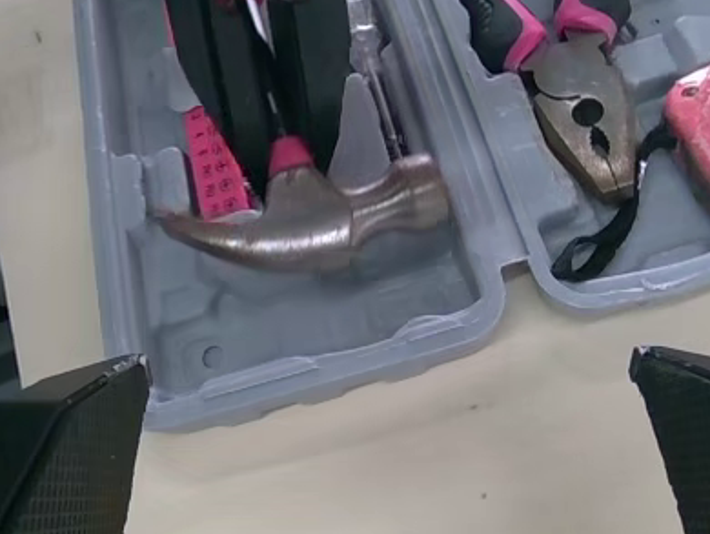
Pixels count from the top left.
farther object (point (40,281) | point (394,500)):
Point (40,281)
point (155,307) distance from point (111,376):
148 mm
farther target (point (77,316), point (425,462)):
Point (77,316)
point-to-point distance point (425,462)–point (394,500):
14 mm
